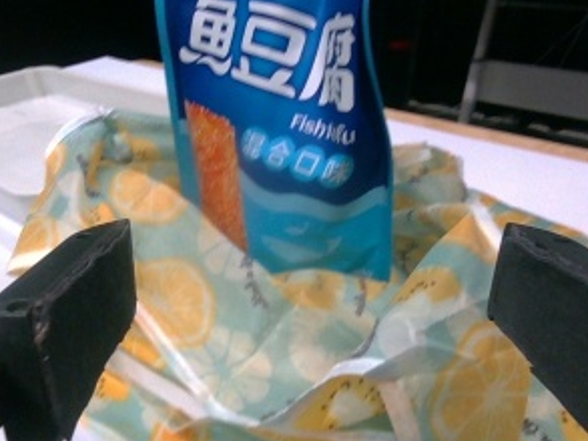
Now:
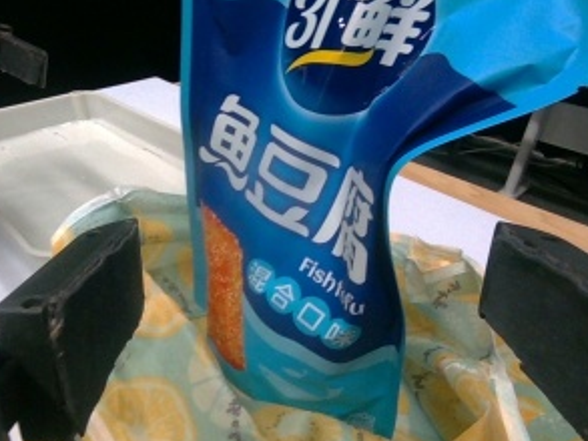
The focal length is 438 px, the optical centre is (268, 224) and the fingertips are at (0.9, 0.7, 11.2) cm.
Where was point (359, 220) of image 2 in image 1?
[341, 52]
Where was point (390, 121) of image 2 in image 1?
out of view
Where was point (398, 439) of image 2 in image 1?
[395, 280]
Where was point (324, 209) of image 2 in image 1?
[306, 68]
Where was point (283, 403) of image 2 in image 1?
[288, 269]
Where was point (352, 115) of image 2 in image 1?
out of view
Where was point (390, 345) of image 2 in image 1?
[380, 187]
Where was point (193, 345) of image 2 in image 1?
[199, 220]
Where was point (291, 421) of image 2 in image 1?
[299, 275]
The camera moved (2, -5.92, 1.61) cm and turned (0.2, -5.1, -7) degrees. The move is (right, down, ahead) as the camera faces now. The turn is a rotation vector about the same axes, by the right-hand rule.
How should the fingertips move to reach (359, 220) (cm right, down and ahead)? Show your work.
Match in image 1: (341, 52)
Lens distortion: small
Without the rotation = (341, 52) rotated by (-0.2, 5.1, 7) degrees = (403, 63)
Parallax in y = 63 - 220 = -157 px
Pixels from centre = 63 - 224 = -161 px
Depth = (focal length · move down - pixels from centre · move ahead) / parallax = (438 · (-5.92) - (-161) · 1.61) / (-157) = (-2592.96 - (-259.21)) / (-157) = -2333.75 / (-157) = 14.9 cm
Right of the camera = (x - centre x) · depth / focal length = (359 - 268) · 14.9 / 438 = 3.1 cm
Down from the camera = (y - centre y) · depth / focal length = (220 - 224) · 14.9 / 438 = -0.1 cm
Offset = (right, down, depth) - fingertips = (3.1, -0.1, 14.9) - (0.9, 0.7, 11.2) = (2.2, -0.8, 3.7) cm
Between the fingers? no
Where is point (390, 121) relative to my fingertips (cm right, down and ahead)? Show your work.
Match in image 1: out of view, so can't triangulate
Depth ≈ 13.9 cm
Right of the camera = (x - centre x) · depth / focal length = (390 - 268) · 13.9 / 438 = 3.9 cm
Down from the camera = (y - centre y) · depth / focal length = (121 - 224) · 13.9 / 438 = -3.3 cm
Offset = (right, down, depth) - fingertips = (3.9, -3.3, 13.9) - (0.9, 0.7, 11.2) = (3.0, -4.0, 2.7) cm
Between the fingers? no
